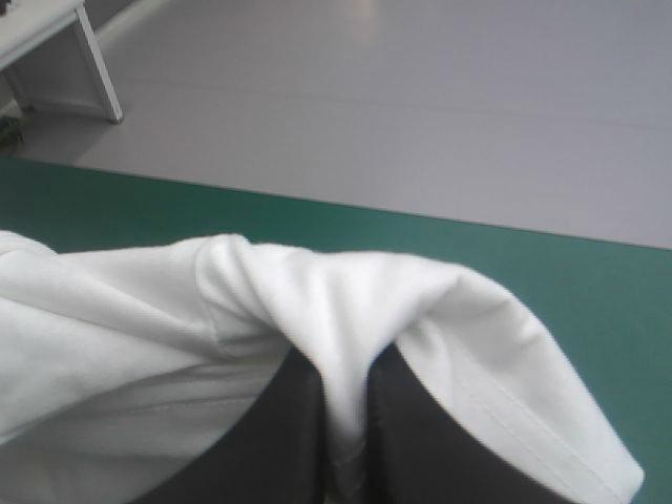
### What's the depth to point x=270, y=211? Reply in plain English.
Roughly 0.822 m from the viewpoint.

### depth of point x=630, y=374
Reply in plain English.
The camera is 0.612 m from point x=630, y=374.

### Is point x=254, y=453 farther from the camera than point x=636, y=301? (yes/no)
No

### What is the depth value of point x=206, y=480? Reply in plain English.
Maybe 0.064 m.

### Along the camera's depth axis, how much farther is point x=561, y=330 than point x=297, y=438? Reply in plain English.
About 0.583 m.

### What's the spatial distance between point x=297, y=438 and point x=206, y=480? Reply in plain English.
About 0.015 m apart.

